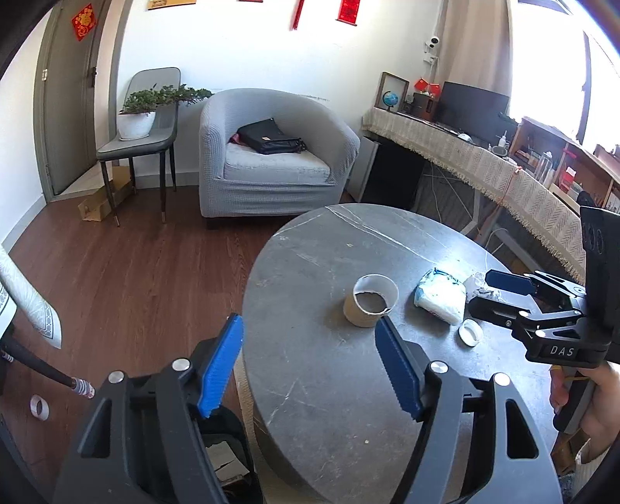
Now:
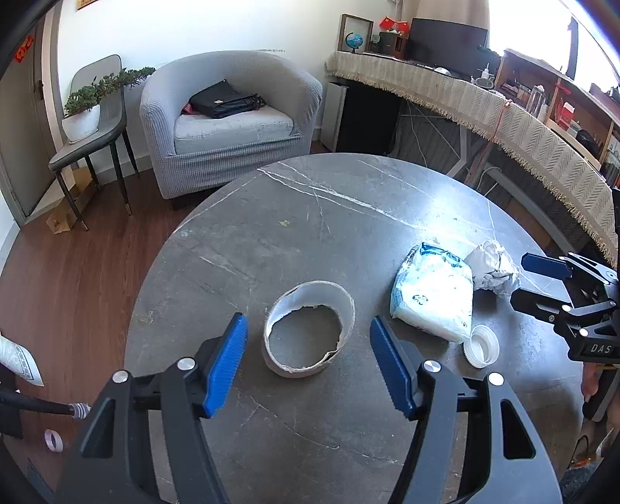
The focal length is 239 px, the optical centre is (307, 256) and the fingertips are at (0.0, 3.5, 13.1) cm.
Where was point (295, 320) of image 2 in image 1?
[361, 298]
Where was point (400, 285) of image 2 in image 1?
[421, 286]
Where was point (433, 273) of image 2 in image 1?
[440, 284]
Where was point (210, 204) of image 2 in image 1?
[297, 223]
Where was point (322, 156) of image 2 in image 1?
[368, 207]
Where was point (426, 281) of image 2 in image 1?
[437, 287]
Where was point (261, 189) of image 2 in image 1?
[331, 221]
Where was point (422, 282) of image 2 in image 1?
[434, 286]
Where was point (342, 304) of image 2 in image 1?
[390, 290]
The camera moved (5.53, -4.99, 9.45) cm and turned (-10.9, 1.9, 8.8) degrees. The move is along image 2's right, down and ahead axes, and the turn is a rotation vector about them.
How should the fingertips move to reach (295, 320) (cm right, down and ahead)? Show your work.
In image 1: (361, 298)
Lens distortion: small
Without the rotation = (361, 298) rotated by (10.9, -1.9, -8.8) degrees = (354, 244)
Disparity in y = 244 - 320 = -76 px
Pixels from centre = 244 - 256 = -12 px
Depth = (focal length × move down - pixels from centre × move ahead) / disparity = (239 × (-4.99) - (-12) × 9.45) / (-76) = (-1192.61 - (-113.4)) / (-76) = -1079.21 / (-76) = 14.2 cm
Right of the camera = (x - centre x) × depth / focal length = (295 - 307) × 14.2 / 239 = -0.7 cm
Down from the camera = (y - centre y) × depth / focal length = (320 - 256) × 14.2 / 239 = 3.8 cm
From the fingertips = (right, down, depth) - fingertips = (-0.7, 3.8, 14.2) - (0.0, 3.5, 13.1) = (-0.7, 0.3, 1.1) cm
Would closing now pinch that exact spot? maybe
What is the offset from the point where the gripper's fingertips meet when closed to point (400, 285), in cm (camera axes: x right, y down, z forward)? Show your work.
In image 1: (421, 286)
Lens distortion: small
Without the rotation = (421, 286) rotated by (10.9, -1.9, -8.8) degrees = (411, 223)
Disparity in y = 223 - 285 = -62 px
Pixels from centre = 223 - 256 = -33 px
Depth = (focal length × move down - pixels from centre × move ahead) / disparity = (239 × (-4.99) - (-33) × 9.45) / (-62) = (-1192.61 - (-311.85)) / (-62) = -880.76 / (-62) = 14.2 cm
Right of the camera ≈ 5.8 cm
Down from the camera ≈ 1.8 cm
From the fingertips = (right, down, depth) - fingertips = (5.8, 1.8, 14.2) - (0.0, 3.5, 13.1) = (5.8, -1.7, 1.1) cm
Would closing now pinch that exact spot? no
